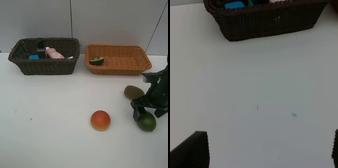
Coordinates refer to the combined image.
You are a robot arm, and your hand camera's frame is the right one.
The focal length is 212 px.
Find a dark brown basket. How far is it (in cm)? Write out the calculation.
Location: (266, 24)
Edges: (215, 20), (316, 20)
Size in the image = 316 - 215 = 101 px
Actual size ≈ 25.3 cm
Depth = focal length · actual size / size in the image = 212 · 25.3 / 101 = 53.1 cm
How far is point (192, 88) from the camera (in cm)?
44.4
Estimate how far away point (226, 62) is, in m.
0.495
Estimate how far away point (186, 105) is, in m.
0.416
